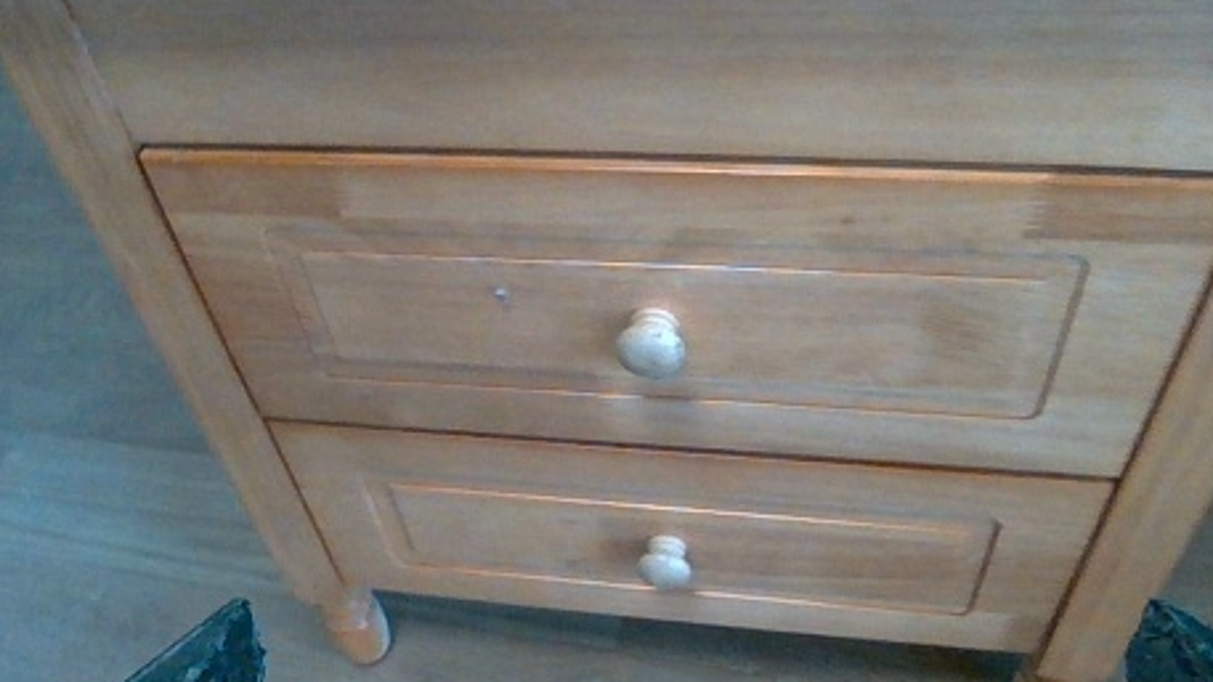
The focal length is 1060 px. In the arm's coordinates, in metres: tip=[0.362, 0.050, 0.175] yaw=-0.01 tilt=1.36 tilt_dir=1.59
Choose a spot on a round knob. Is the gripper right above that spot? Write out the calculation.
Round knob: at (651, 343)
Where the gripper would land: below the picture
Offset right in the picture ≈ -0.005 m
Offset up in the picture ≈ 0.231 m
Picture right, in the arm's axes = (cos(yaw), sin(yaw)) = (cos(-0.01), sin(-0.01)) = (1.000, -0.010)
Picture up, in the arm's axes = (-sin(yaw), cos(yaw)) = (0.010, 1.000)
Move = offset right × picture right + offset up × picture up = -0.005 × (1.000, -0.010) + 0.231 × (0.010, 1.000) = (-0.003, 0.231) m
New position = tip + move = (0.362, 0.050) + (-0.003, 0.231) = (0.359, 0.281) m
Distance to move = √((-0.003)² + 0.231²) = 0.231 m
Lined up (within 0.02 m)? 0.231 ≥ 0.02, so no
